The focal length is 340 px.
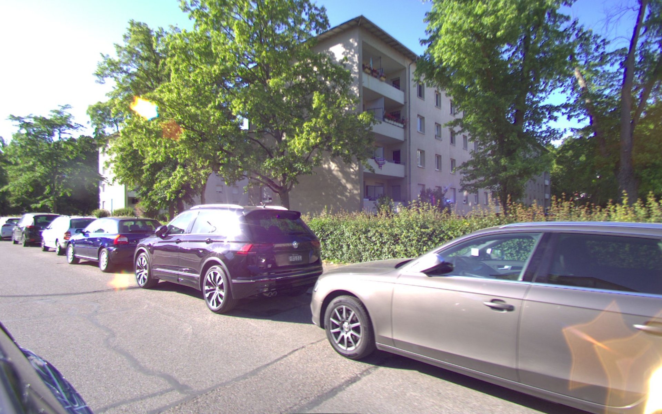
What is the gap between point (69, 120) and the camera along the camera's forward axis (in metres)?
40.1

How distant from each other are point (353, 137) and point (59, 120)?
119 ft

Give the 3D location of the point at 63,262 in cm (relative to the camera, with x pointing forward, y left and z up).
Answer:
(1012, 772, -163)

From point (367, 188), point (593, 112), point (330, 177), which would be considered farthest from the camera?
point (367, 188)

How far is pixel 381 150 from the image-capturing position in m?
24.5

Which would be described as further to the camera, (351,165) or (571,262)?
(351,165)

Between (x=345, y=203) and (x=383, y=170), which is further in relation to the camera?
(x=383, y=170)

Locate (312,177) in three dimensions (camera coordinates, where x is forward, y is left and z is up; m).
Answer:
(24.37, 0.96, 1.97)

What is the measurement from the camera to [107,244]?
8.68m

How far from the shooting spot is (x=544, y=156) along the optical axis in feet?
50.3

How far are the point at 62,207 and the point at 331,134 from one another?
62.8 m

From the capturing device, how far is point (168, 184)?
25.0 metres

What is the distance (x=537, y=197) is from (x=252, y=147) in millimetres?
12777

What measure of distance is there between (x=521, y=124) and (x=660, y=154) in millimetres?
5777

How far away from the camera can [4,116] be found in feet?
112

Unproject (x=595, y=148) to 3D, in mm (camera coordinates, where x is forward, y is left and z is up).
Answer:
(18453, -14487, 2979)

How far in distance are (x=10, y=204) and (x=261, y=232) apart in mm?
75887

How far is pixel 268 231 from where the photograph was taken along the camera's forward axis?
5131mm

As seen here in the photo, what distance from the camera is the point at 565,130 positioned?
15.8 meters

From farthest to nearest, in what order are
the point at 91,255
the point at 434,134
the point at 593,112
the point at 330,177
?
1. the point at 434,134
2. the point at 330,177
3. the point at 593,112
4. the point at 91,255

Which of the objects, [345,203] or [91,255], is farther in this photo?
[345,203]

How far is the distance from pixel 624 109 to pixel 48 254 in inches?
985

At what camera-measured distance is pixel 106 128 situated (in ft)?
131
